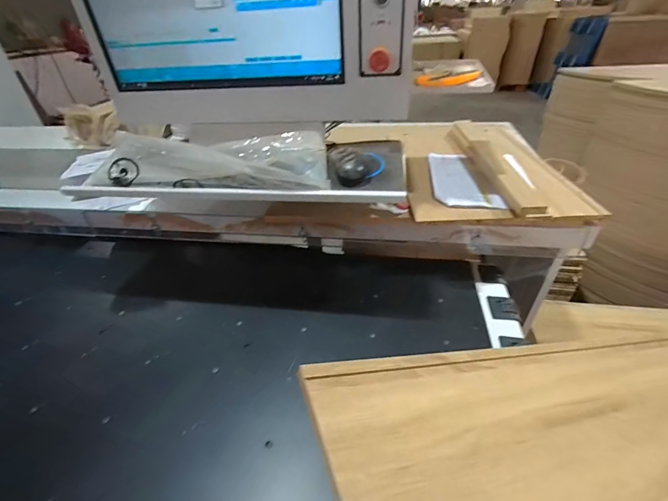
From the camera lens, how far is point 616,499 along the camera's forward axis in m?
0.347

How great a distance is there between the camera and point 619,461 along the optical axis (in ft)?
1.288

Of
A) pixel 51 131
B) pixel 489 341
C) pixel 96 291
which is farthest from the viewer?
pixel 51 131

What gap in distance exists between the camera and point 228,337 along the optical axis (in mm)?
612

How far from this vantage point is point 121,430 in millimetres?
497

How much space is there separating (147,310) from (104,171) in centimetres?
27.8

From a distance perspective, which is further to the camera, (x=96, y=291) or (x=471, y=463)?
(x=96, y=291)

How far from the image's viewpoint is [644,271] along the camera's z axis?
152.8cm

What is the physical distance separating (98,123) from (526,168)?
4.345 feet

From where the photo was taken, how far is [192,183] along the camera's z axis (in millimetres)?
583

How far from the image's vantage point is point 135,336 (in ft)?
2.001

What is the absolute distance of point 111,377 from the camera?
554 mm

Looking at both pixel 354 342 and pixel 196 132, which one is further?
pixel 196 132

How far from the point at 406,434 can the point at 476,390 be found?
0.425 ft

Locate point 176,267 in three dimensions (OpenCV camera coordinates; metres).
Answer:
(-0.388, 0.042, 0.827)

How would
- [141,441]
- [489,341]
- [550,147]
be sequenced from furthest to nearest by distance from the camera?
[550,147]
[489,341]
[141,441]

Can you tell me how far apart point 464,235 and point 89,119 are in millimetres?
1242

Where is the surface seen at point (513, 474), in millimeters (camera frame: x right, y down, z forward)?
(180, 226, 337)

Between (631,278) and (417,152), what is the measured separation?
4.415 ft

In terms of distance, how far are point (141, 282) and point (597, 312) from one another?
4.386 feet

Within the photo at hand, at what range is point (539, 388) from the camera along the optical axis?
45.3 centimetres

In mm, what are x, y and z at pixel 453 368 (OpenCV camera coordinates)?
(159, 157, 446)

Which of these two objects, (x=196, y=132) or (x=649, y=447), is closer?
(x=649, y=447)
